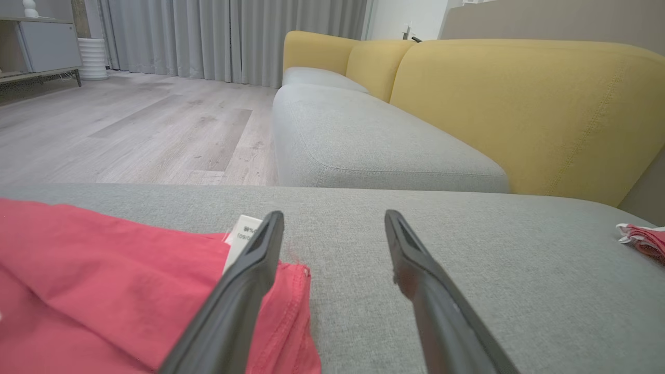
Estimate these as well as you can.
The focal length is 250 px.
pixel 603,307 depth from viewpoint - 0.203 metres
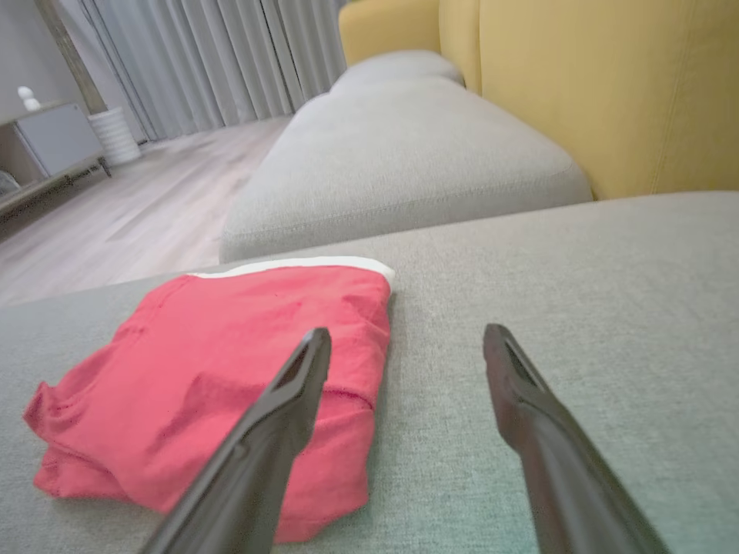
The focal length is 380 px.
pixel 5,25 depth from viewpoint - 2.476 metres
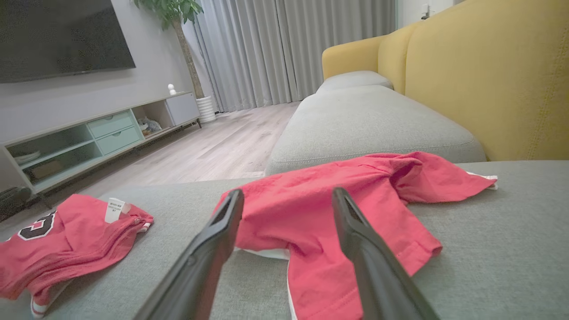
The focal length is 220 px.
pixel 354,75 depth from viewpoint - 2.081 metres
